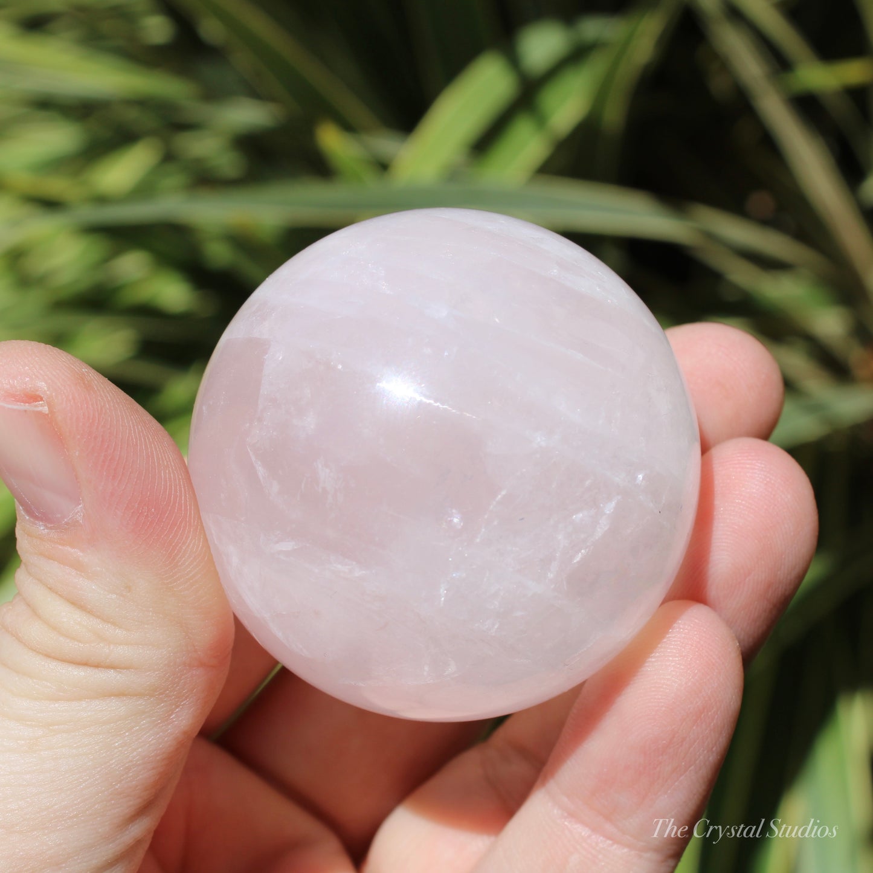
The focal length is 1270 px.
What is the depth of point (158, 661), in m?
0.141
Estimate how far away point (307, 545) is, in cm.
13.6
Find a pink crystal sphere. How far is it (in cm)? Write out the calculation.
Location: (444, 464)
Opposite edges: (399, 215), (490, 715)
Apparent span = √((490 - 399)² + (715 - 215)²) = 508 px
Physical span ≈ 5.5 cm
Depth = focal length × physical span / apparent span = 1270 × 5.5 / 508 = 13.8 cm
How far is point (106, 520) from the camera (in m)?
0.137
